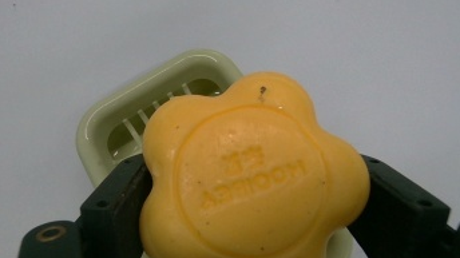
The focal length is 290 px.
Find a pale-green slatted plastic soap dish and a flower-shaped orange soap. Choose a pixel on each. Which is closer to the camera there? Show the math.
Pale-green slatted plastic soap dish: at (199, 72), depth ≈ 14.8 cm
Flower-shaped orange soap: at (262, 185), depth ≈ 6.8 cm
Compare the depths: 6.8 < 14.8
Closer: flower-shaped orange soap
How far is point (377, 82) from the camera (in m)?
0.17
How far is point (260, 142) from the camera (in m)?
0.07
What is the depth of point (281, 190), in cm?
6.8
